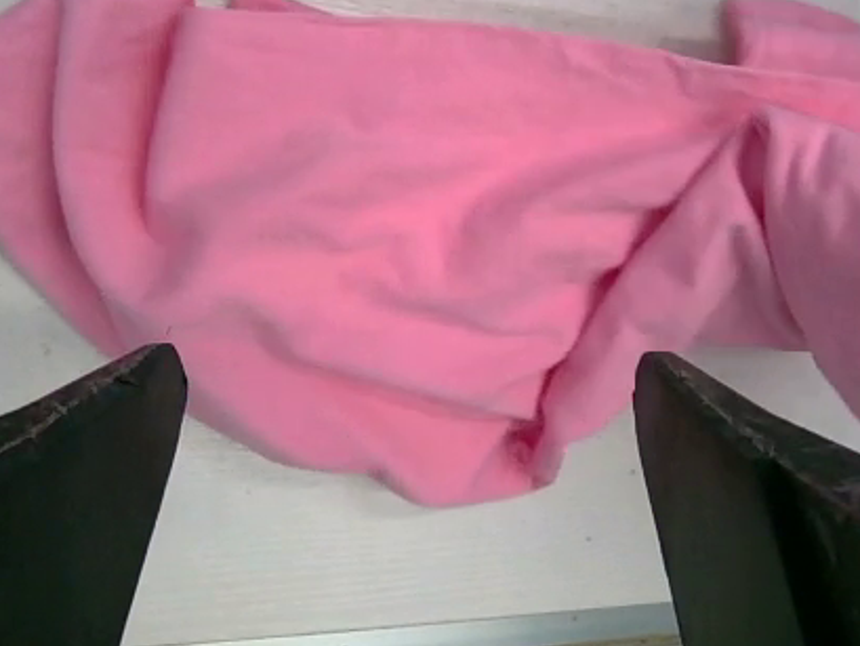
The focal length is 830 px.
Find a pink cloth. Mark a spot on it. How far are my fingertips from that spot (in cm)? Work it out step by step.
Where the fingertips would meet: pixel (404, 368), depth ≈ 14.9 cm
Pink cloth: pixel (411, 240), depth ≈ 29.2 cm
Ahead = object depth - fingertip depth = 29.2 - 14.9 = 14.3 cm
Right of the fingertips ≈ -0.3 cm
Down from the fingertips ≈ -2.9 cm
Straight-line distance = sqrt(ahead^2 + right^2 + down^2) = sqrt(14.3^2 + (-0.3)^2 + (-2.9)^2) = 14.6 cm
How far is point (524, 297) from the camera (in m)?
0.31
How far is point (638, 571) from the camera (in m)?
0.40
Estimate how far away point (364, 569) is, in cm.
34.9
